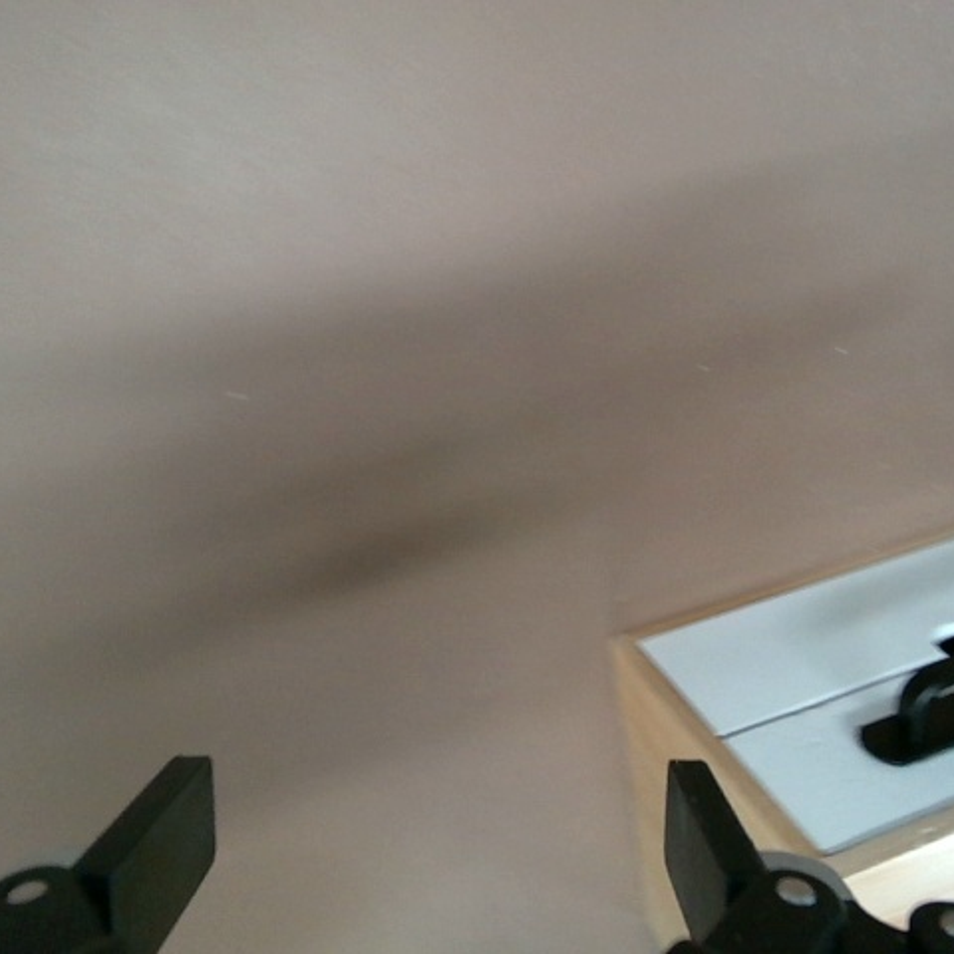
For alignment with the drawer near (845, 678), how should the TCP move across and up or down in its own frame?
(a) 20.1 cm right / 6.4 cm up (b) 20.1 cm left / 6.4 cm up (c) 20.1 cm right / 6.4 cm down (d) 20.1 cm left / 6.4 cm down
(c)
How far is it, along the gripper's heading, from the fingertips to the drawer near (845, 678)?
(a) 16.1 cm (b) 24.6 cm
(b)
